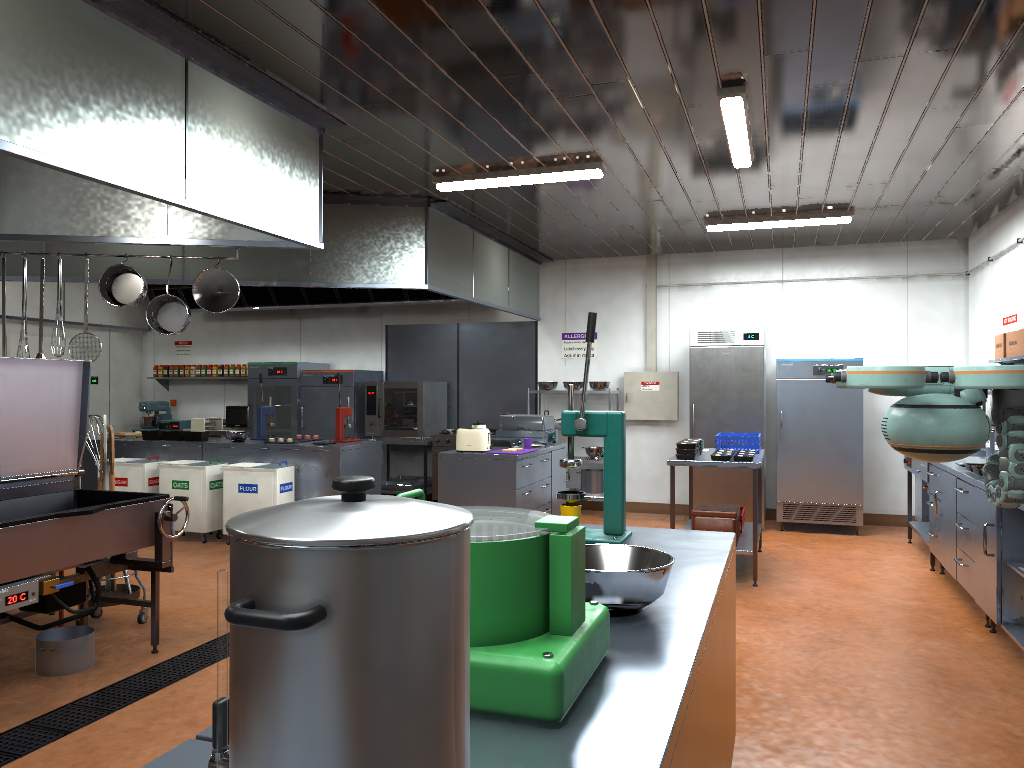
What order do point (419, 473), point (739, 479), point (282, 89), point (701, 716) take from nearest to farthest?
point (701, 716) → point (282, 89) → point (739, 479) → point (419, 473)

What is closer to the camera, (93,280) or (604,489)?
(604,489)

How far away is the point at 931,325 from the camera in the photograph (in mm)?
7927

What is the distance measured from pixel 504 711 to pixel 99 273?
583.1 cm

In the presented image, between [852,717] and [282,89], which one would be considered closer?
[852,717]

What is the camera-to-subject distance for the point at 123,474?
735.2cm

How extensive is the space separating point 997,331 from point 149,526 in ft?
22.132

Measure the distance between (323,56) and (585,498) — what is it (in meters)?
2.346

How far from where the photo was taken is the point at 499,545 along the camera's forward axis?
129.2cm

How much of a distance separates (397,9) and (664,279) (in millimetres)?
6083

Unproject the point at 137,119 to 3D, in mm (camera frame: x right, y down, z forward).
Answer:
(-1534, -1083, 3217)

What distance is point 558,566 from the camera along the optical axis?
4.405ft

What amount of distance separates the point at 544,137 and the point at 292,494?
4043mm

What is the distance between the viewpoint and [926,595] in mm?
5336

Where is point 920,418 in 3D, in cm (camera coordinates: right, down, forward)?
(138.5, 11.7, 266.3)

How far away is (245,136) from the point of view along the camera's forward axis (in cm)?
387.5

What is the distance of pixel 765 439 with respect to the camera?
320.58 inches

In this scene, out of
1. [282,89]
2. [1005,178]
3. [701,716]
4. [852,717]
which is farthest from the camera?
[1005,178]

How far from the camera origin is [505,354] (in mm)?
9402

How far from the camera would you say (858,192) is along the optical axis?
6.024 meters

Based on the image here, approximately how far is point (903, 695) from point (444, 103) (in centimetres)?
365.9

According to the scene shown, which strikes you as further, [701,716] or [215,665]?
[215,665]

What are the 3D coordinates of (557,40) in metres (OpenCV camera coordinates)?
(0.197, -1.487, 3.399)
